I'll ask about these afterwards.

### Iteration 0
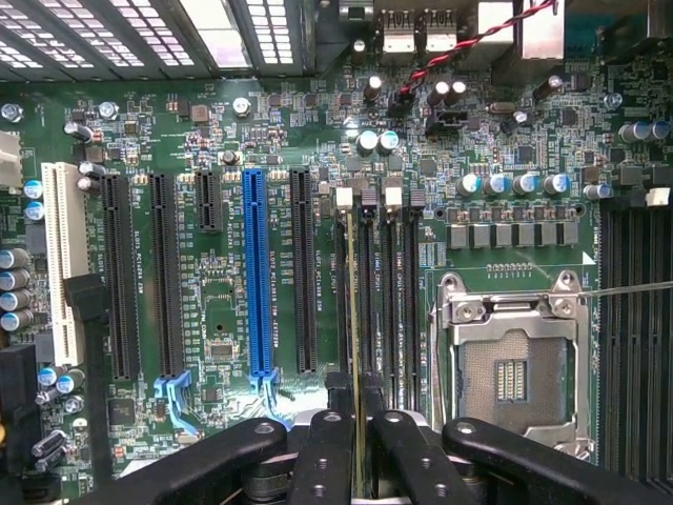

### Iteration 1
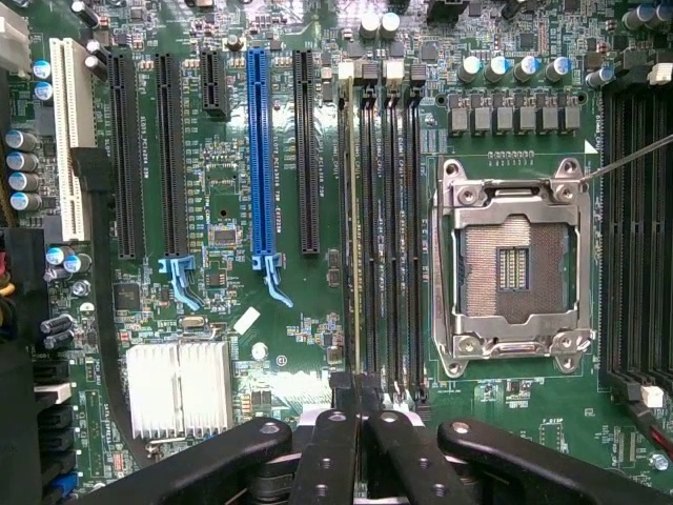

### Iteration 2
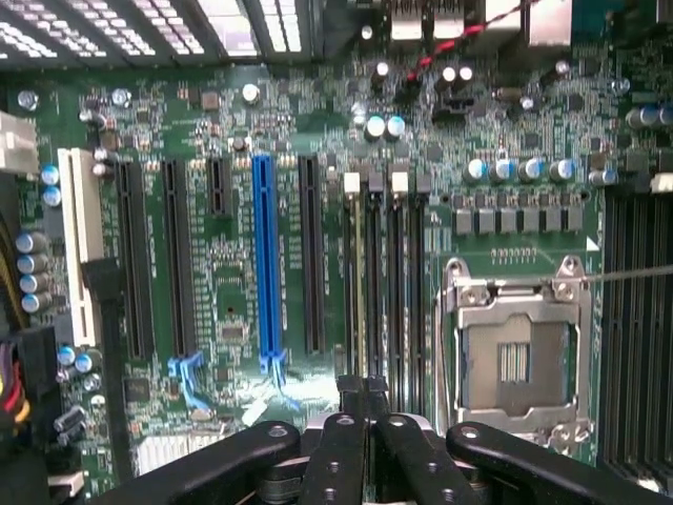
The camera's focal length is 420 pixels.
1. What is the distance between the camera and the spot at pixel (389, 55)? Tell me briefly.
Its depth is about 18.7 centimetres.
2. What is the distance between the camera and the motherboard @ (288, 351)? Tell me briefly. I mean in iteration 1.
19.7 centimetres from the camera.
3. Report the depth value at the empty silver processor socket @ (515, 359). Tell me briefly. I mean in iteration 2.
I'd say 19.9 centimetres.
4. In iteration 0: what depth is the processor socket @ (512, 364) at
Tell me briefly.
19.4 centimetres or so.
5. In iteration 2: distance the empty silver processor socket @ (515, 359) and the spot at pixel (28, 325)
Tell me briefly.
Somewhere around 23.2 centimetres.
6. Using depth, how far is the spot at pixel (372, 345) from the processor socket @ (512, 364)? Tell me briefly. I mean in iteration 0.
My estimate is 6.7 centimetres.
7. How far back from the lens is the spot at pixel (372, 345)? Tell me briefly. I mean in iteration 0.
Roughly 19.2 centimetres.
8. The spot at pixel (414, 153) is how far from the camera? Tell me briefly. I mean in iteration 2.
Close to 19.2 centimetres.
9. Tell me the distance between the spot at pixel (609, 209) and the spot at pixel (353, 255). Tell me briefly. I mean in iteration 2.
Around 12.4 centimetres.
